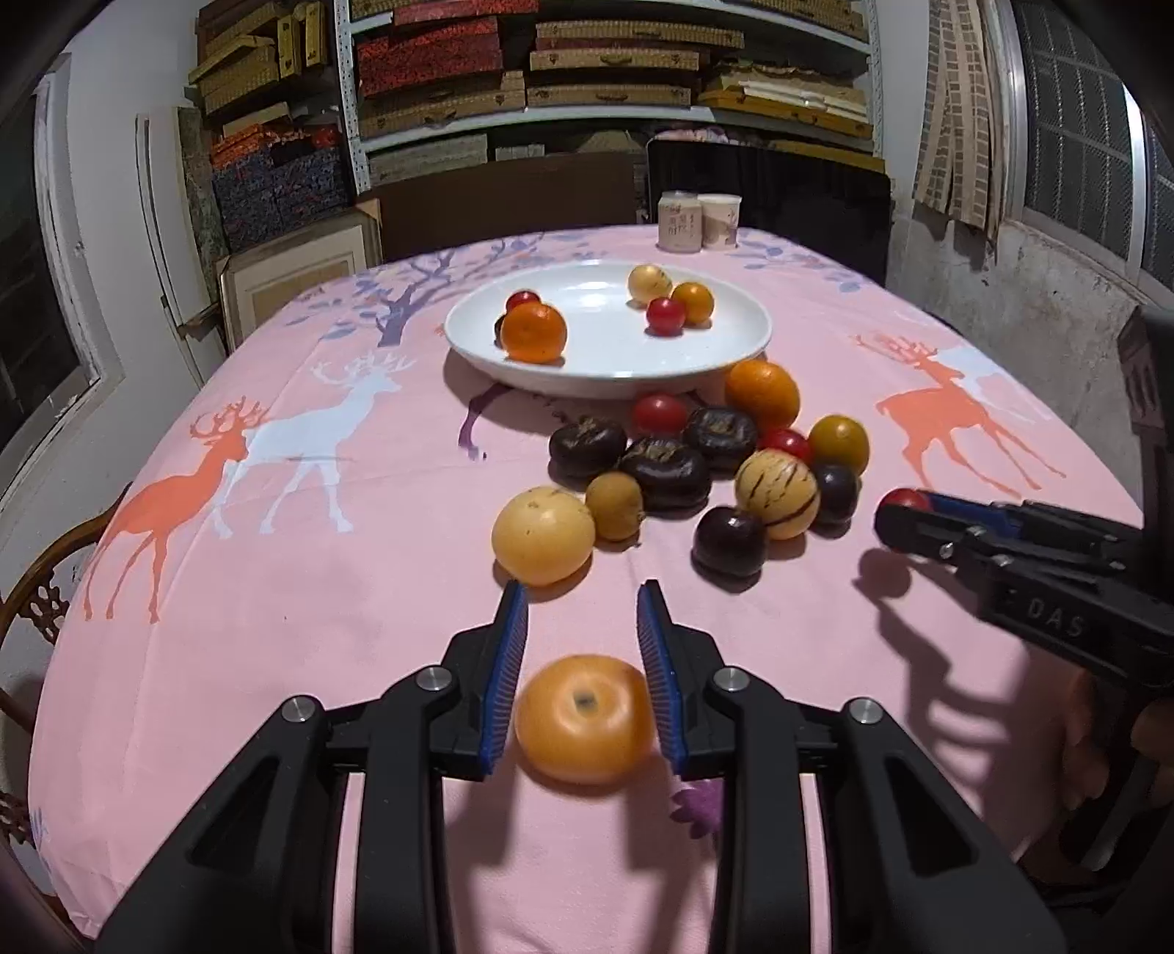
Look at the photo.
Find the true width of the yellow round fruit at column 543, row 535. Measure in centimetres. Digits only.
4.4
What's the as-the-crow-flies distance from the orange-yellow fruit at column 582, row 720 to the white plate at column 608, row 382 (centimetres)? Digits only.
18.4
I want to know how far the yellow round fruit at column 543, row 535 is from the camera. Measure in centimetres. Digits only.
17.4
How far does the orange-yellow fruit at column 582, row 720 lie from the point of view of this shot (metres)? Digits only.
0.109
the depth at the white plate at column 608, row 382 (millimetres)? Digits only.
249
